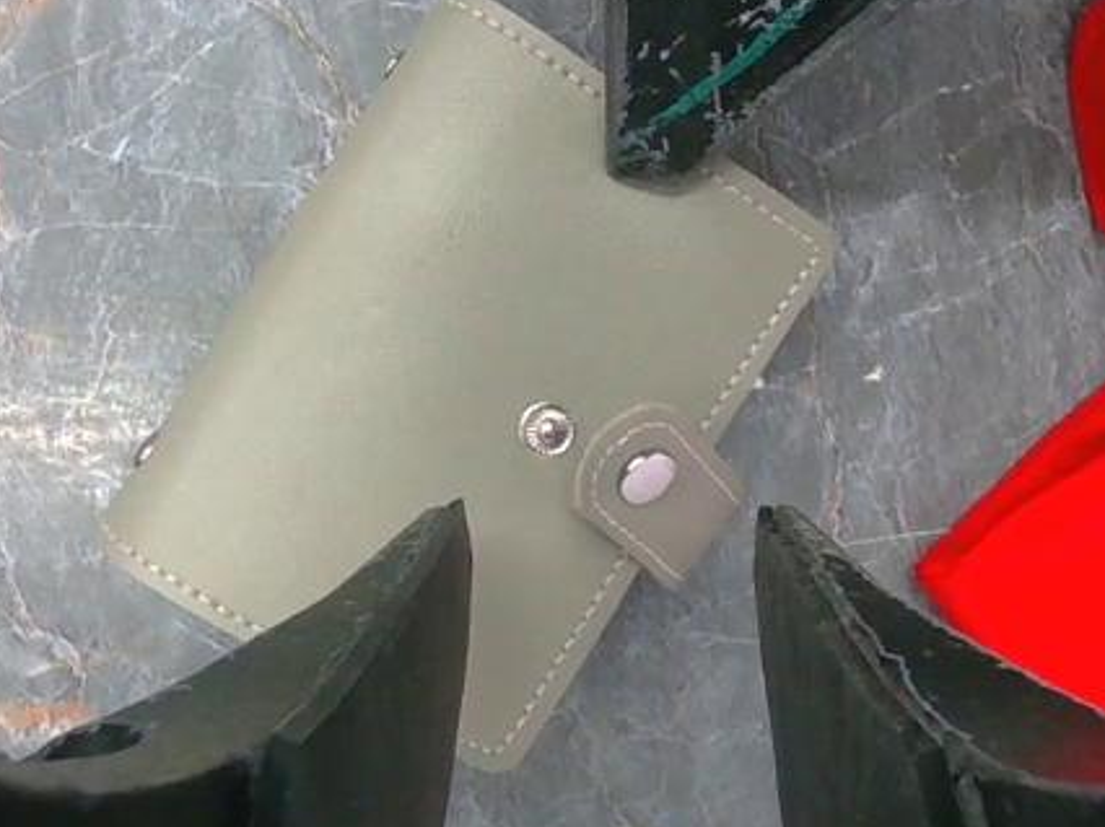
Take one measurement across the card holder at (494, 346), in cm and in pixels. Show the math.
Real size ≈ 8.5 cm
Opposite edges: (265, 258), (707, 544)
Apparent size = √((707 - 265)² + (544 - 258)²) = 526 px
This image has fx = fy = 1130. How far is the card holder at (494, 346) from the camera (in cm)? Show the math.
Depth = focal length · real size / apparent size = 1130 · 8.5 / 526 = 18.3 cm
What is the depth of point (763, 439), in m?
0.212
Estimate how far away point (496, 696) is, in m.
0.183
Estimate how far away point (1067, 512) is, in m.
0.212
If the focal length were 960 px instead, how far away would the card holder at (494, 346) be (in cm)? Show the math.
Depth = focal length · real size / apparent size = 960 · 8.5 / 526 = 15.5 cm
